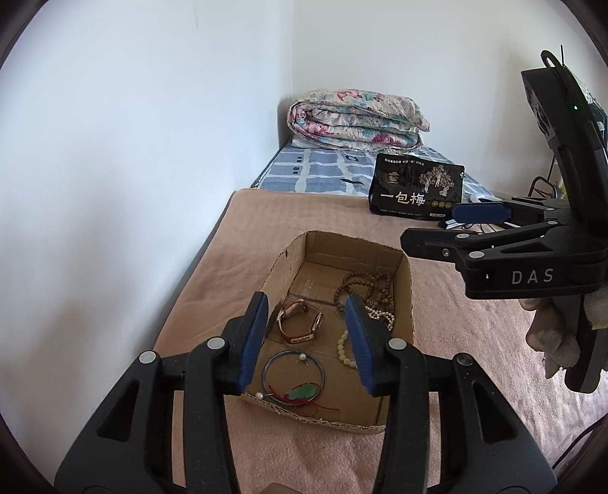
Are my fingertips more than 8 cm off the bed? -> Yes
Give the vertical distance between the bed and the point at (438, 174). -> 12.5 cm
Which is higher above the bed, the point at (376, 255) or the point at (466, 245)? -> The point at (466, 245)
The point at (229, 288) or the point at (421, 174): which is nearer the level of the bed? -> The point at (229, 288)
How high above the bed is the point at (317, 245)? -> 3.8 cm
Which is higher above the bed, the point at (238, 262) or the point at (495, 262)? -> The point at (495, 262)
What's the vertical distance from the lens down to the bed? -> 25.8 cm
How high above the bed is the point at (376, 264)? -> 2.7 cm
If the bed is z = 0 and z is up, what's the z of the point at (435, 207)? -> 4.3 cm
